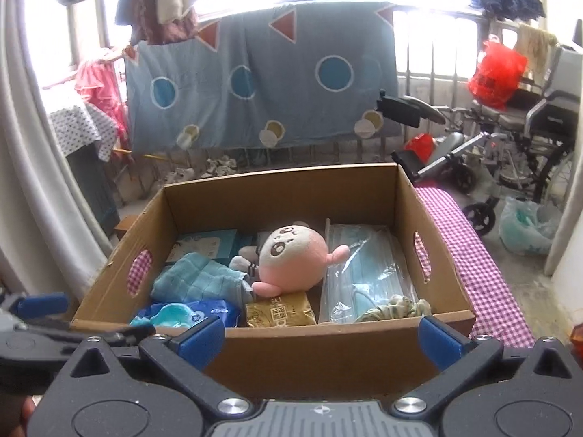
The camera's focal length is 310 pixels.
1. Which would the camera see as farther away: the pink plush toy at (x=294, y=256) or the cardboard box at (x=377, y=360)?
That's the pink plush toy.
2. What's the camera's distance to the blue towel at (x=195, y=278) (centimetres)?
It's roughly 38.4 cm from the lens.
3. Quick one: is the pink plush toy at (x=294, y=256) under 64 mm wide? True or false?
False
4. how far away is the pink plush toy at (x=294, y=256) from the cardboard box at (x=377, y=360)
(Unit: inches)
Straight line: 6.4 in.
